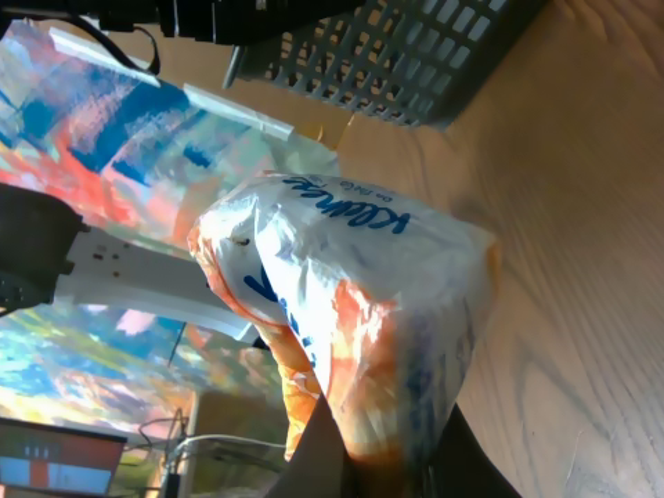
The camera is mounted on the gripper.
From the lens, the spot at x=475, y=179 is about 50 centimetres away.
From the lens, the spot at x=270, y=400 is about 181 centimetres away.
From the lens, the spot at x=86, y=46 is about 84 centimetres away.
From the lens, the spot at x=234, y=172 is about 107 centimetres away.
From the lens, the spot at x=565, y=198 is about 37 centimetres away.
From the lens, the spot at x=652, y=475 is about 25 centimetres away.
